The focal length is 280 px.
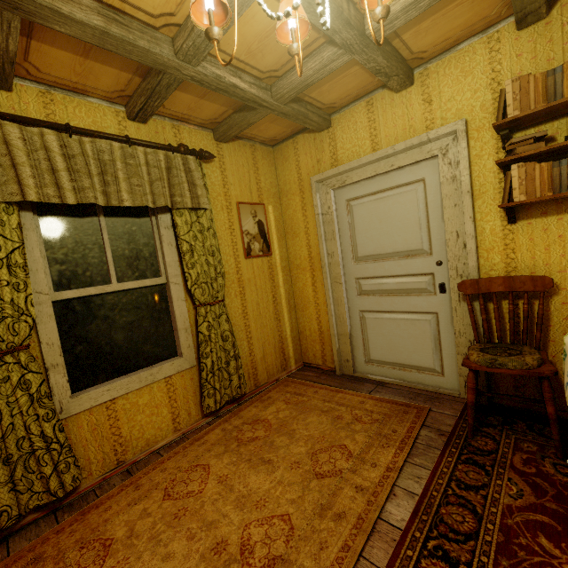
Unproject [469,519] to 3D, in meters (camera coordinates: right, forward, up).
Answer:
(0.96, 1.47, -1.22)

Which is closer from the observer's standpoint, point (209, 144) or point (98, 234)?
point (98, 234)

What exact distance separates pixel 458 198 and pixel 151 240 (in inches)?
105

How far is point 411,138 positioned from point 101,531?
144 inches

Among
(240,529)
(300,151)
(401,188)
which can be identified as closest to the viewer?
(240,529)

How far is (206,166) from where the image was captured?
2.91 meters

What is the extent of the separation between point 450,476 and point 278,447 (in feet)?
3.87

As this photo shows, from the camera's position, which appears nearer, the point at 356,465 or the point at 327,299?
the point at 356,465

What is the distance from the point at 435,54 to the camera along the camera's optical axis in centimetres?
228

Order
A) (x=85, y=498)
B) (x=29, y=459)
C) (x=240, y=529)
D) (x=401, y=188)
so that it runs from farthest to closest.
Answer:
1. (x=401, y=188)
2. (x=85, y=498)
3. (x=29, y=459)
4. (x=240, y=529)

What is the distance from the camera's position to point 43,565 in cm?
154

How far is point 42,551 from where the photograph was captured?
1628 mm

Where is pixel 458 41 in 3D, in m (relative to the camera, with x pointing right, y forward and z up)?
(1.33, 2.17, 1.85)

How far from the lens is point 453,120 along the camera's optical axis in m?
2.30

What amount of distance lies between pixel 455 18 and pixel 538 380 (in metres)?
2.69

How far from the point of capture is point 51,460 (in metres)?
1.84

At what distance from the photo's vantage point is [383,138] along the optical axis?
106 inches

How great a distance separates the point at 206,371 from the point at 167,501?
1.03 meters

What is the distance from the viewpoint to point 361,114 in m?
2.79

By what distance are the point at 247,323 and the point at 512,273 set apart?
96.9 inches

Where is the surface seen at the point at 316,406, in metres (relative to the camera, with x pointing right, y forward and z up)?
(0.32, 2.77, -1.19)

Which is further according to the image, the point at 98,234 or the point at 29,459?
the point at 98,234

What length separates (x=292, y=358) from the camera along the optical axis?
12.2ft
